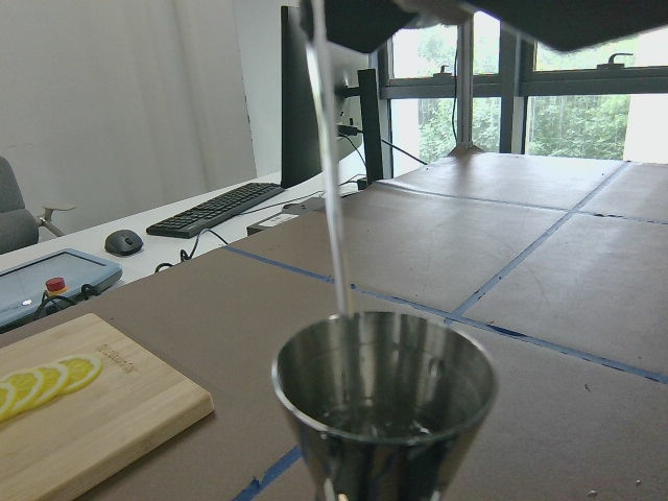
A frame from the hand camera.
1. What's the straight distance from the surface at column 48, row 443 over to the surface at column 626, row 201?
Around 85.9 centimetres
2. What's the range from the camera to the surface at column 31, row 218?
Around 206.4 centimetres
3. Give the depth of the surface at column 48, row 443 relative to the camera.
Around 35.2 centimetres
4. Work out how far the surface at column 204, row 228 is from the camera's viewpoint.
Around 117.0 centimetres
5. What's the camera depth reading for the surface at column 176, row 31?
Around 233.4 centimetres
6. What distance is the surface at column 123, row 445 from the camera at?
Around 34.6 centimetres
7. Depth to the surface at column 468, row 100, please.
Around 121.1 centimetres
